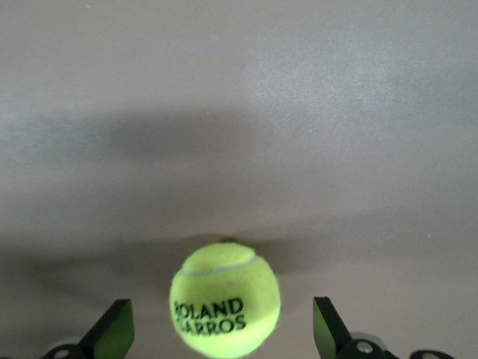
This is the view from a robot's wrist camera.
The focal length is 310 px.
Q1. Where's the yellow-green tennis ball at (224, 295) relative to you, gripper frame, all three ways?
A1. right 0.0 inches; up 0.2 inches; back 0.0 inches

